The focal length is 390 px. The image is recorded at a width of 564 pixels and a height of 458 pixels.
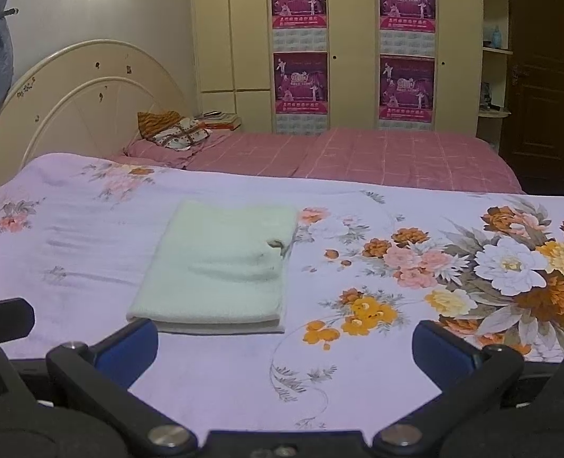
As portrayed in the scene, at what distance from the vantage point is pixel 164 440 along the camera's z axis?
55mm

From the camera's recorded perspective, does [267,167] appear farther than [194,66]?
No

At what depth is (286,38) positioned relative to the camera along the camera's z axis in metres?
2.58

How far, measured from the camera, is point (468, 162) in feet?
5.78

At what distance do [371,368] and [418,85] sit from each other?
2623 mm

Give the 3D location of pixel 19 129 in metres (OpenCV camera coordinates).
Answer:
(-1.028, -0.391, 1.267)

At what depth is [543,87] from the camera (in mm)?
2751

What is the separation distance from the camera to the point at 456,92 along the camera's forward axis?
8.336 ft

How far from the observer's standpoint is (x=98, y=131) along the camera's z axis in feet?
5.76

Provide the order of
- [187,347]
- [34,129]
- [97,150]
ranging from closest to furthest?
[187,347]
[34,129]
[97,150]

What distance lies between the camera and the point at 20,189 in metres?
0.78

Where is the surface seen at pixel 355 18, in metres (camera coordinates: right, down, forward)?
(0.498, -1.456, 2.428)

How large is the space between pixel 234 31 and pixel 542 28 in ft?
8.39

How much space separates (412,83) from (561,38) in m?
1.60

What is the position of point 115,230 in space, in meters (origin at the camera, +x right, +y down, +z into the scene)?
(-0.306, 0.002, 0.685)

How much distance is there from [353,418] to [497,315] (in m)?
0.25

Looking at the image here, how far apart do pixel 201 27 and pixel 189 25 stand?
0.10m

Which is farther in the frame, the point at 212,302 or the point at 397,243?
the point at 397,243

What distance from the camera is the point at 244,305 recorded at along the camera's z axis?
1.596 feet

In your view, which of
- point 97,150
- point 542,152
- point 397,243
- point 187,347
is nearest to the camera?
point 187,347

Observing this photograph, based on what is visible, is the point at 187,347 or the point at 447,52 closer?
the point at 187,347

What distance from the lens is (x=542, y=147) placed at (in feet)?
9.82

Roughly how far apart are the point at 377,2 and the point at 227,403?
2.72m
